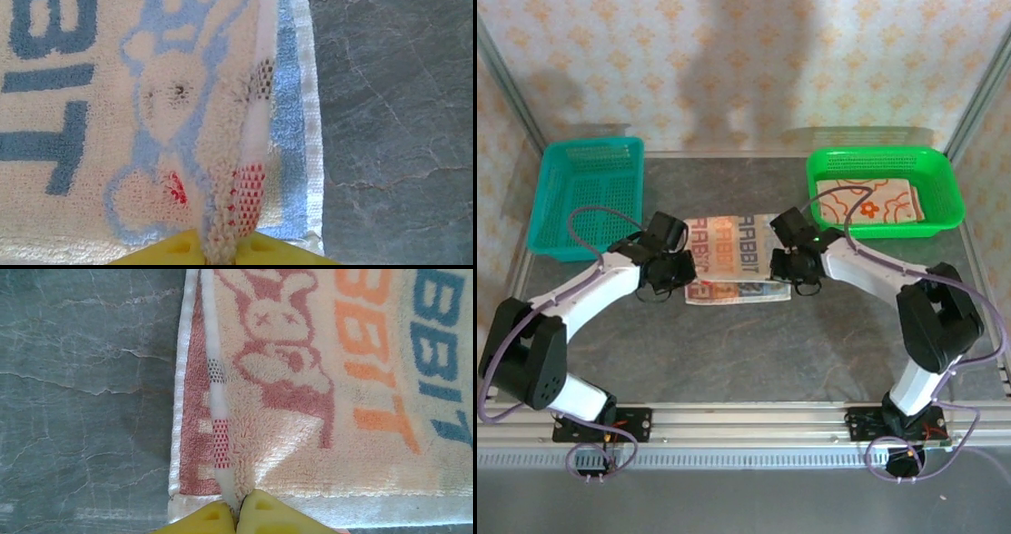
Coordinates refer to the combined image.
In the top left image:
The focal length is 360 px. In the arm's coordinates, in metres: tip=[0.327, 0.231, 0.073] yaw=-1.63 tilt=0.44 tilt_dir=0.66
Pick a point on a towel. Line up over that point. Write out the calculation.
Towel: pixel (105, 56)
Going straight down, the gripper lands at: (262, 181)
Gap right in the image ≈ -0.056 m
Gap up in the image ≈ 0.049 m
Image right, in the arm's axes = (cos(yaw), sin(yaw)) = (cos(-1.63), sin(-1.63)) = (-0.059, -0.998)
Image up, in the arm's axes = (-sin(yaw), cos(yaw)) = (0.998, -0.059)
Move = gap right × image right + gap up × image up = -0.056 × (-0.059, -0.998) + 0.049 × (0.998, -0.059) = (0.052, 0.053) m
Goal = tip + move = (0.327, 0.231) + (0.052, 0.053) = (0.379, 0.284) m
Distance to move = √(0.052² + 0.053²) = 0.074 m
Lined up to begin with (within 0.02 m)? 0.074 ≥ 0.02, so no
